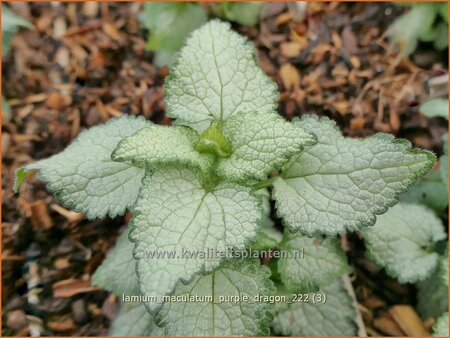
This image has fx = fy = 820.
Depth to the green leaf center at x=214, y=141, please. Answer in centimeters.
24.1 centimeters
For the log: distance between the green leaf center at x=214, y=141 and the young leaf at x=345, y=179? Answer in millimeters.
39 millimeters
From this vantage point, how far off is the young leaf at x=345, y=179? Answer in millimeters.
236 millimeters
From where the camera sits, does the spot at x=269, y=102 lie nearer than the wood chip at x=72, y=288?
yes
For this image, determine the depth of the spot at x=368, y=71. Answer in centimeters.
34.1 centimeters
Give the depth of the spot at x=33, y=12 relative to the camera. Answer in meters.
0.359 meters
